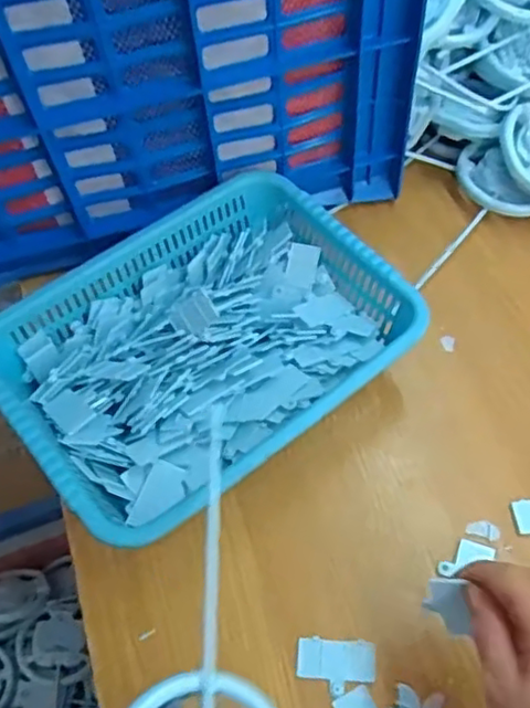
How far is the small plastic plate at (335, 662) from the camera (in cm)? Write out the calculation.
Edge pixels: (295, 667), (376, 667)
Real size ≈ 5.4 cm
Apparent size = 376 - 295 = 81 px
Focal length ≈ 700 px
Depth = focal length × real size / apparent size = 700 × 5.4 / 81 = 46.7 cm
